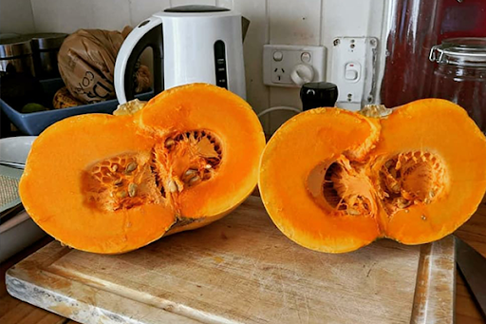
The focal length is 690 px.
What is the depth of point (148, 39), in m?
1.06
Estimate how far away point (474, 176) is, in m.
0.83
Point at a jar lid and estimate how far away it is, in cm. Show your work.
Position in the image: (46, 40)
Endpoints: (31, 42), (66, 36)
Size in the image = sqrt((66 - 31)^2 + (42 - 36)^2) = 36 px
Real size ≈ 6.3 cm
Distance from the camera = focal length * real size / size in the image = 690 * 6.3 / 36 = 120.8 cm
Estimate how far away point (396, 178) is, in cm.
85.6
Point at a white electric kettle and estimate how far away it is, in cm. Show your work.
Position in the image: (186, 49)
Endpoints: (116, 62), (242, 40)
Size in the image = sqrt((242 - 116)^2 + (62 - 40)^2) = 128 px
Real size ≈ 19.6 cm
Distance from the camera = focal length * real size / size in the image = 690 * 19.6 / 128 = 105.7 cm
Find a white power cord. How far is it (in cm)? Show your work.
Position in the image: (278, 108)
Endpoints: (257, 115), (301, 110)
Size in the image = sqrt((301 - 257)^2 + (115 - 110)^2) = 44 px
Real size ≈ 7.6 cm
Distance from the camera = focal length * real size / size in the image = 690 * 7.6 / 44 = 119.2 cm
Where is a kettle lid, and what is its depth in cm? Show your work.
Position in the image: (196, 9)
Endpoints: (163, 10), (228, 9)
Size in the image = sqrt((228 - 163)^2 + (10 - 9)^2) = 65 px
Real size ≈ 10.0 cm
Distance from the camera = focal length * real size / size in the image = 690 * 10.0 / 65 = 106.2 cm
